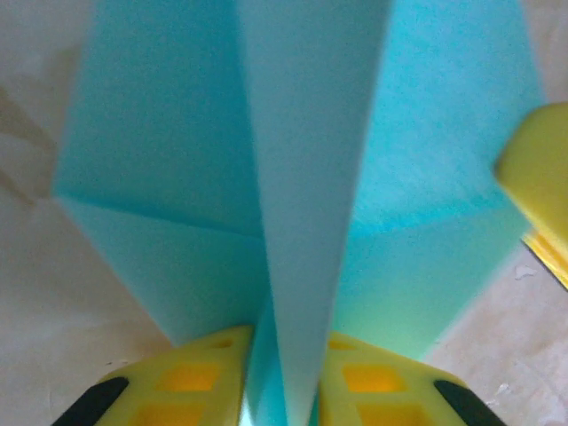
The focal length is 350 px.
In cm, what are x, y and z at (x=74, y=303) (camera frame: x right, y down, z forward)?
(-4.2, 1.8, 7.1)

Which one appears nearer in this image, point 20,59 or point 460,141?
point 20,59

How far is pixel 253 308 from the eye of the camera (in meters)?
0.089

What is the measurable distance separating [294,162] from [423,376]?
51mm

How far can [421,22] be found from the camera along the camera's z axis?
0.083 meters

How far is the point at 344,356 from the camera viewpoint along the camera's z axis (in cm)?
7.3

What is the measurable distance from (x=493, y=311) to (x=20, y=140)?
16.8cm

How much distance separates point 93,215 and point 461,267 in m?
0.117

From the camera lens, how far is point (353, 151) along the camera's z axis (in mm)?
88

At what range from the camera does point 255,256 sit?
0.276ft

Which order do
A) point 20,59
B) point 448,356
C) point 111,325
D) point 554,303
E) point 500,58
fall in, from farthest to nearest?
point 554,303 → point 448,356 → point 500,58 → point 111,325 → point 20,59

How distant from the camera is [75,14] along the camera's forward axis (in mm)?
56

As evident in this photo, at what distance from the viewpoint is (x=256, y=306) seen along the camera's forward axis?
8.9 cm

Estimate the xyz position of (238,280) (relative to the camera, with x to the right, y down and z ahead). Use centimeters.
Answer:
(-1.0, 1.6, 8.4)

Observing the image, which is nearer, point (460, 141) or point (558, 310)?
point (460, 141)

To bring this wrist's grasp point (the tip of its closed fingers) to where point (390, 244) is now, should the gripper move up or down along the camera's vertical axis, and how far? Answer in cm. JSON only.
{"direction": "up", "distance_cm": 2.6}

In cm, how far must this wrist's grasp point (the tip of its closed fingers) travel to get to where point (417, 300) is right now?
5.4

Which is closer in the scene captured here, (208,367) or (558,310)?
(208,367)

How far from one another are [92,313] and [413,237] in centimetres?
8.9

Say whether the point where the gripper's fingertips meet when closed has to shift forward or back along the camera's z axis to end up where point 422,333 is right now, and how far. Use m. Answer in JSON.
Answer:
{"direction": "forward", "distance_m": 0.033}

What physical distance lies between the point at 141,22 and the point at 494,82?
95mm

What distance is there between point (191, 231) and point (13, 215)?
32 mm

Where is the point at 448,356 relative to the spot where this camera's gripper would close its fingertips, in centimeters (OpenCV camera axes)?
(6.9, 2.3, 4.8)

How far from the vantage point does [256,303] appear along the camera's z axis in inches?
3.50

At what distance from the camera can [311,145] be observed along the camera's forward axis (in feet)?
0.267

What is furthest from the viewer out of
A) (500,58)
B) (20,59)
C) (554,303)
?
(554,303)

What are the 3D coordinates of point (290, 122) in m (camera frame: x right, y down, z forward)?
(0.003, -0.021, 0.077)
